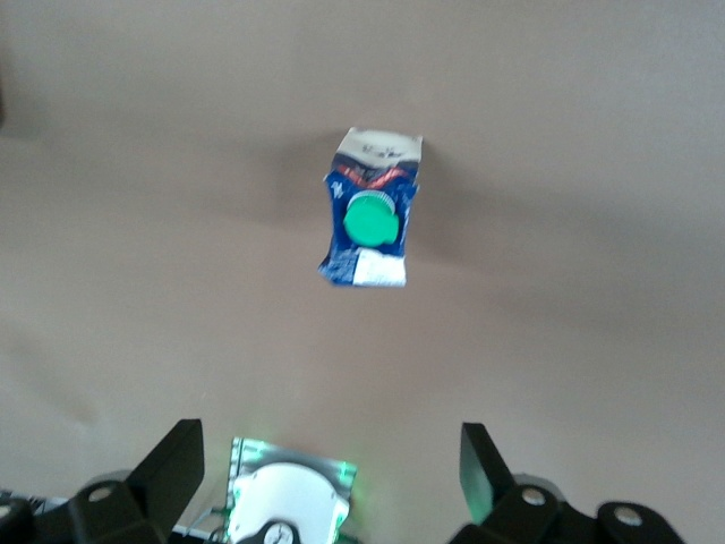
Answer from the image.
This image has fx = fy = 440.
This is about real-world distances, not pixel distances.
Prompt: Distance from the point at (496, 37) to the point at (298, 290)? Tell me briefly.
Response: Around 0.342m.

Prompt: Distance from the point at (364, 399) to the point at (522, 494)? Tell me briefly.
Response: Around 0.519m.

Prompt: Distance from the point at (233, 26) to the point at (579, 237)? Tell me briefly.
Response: Around 0.413m.

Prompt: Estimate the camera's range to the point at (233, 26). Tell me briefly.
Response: About 0.415m from the camera.

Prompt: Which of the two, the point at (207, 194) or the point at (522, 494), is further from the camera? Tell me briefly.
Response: Looks like the point at (207, 194).

